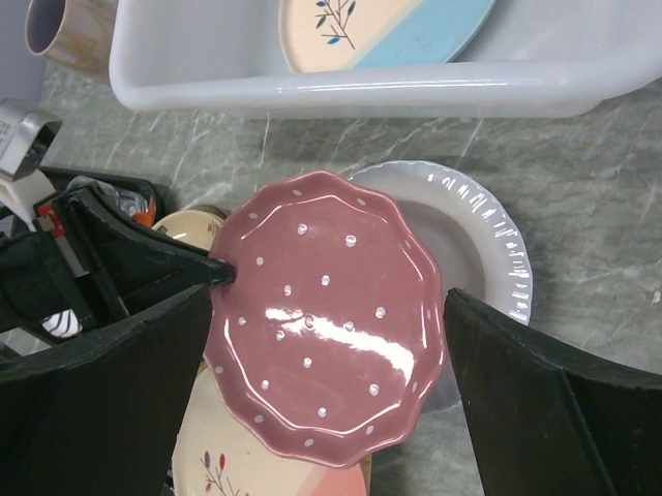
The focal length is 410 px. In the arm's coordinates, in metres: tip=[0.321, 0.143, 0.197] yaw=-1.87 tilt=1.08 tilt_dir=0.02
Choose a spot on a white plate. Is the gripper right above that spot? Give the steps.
White plate: pixel (486, 248)
Where the gripper would land: (423, 296)
Gap right in the picture ≈ 0.027 m
Gap up in the picture ≈ 0.031 m
Picture right, in the arm's axes = (cos(yaw), sin(yaw)) = (cos(-1.87), sin(-1.87)) = (-0.295, -0.956)
Picture up, in the arm's axes = (-sin(yaw), cos(yaw)) = (0.956, -0.295)
Move = gap right × picture right + gap up × picture up = 0.027 × (-0.295, -0.956) + 0.031 × (0.956, -0.295) = (0.022, -0.035) m
Goal = tip + move = (0.321, 0.143) + (0.022, -0.035) = (0.343, 0.108) m
Distance to move = √(0.022² + (-0.035)²) = 0.041 m
Lined up (within 0.02 m)? 0.041 ≥ 0.02, so no
